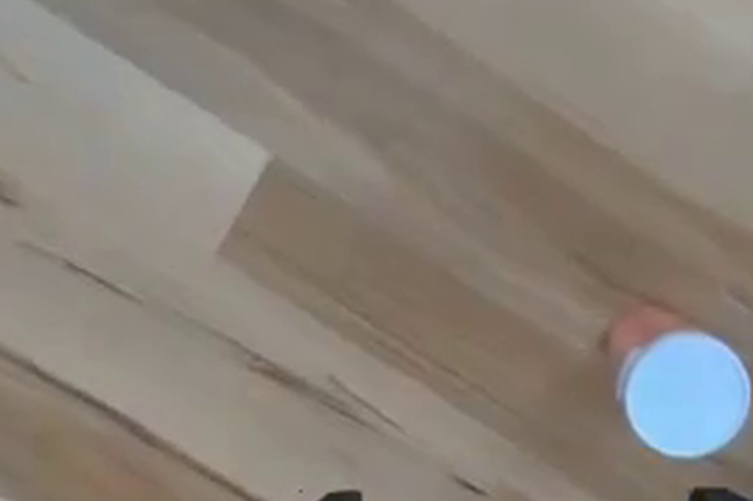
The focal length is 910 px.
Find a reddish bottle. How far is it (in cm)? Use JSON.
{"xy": [681, 390], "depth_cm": 19.2}
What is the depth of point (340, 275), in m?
0.255
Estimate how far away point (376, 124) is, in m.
0.245
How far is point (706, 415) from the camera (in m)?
0.193
